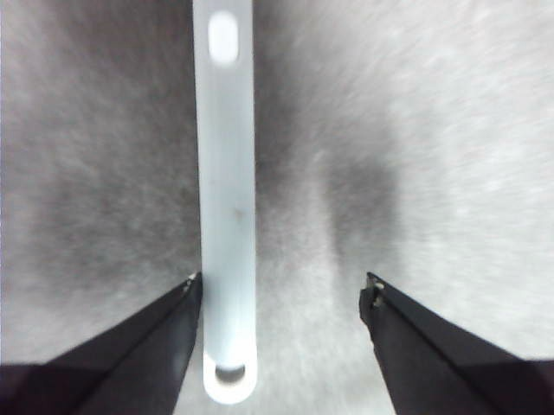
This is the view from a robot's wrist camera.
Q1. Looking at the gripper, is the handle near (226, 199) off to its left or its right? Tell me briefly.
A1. Left, judging by the image.

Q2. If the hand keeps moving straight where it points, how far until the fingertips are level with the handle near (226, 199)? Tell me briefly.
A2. Close to 1.6cm.

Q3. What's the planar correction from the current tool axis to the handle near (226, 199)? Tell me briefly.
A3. Move the gripper 2.0cm left and 2.9cm up.

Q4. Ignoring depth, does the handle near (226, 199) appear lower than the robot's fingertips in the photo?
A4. No.

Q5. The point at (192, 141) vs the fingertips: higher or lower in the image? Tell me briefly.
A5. In the image, the point at (192, 141) appears higher than the fingertips.

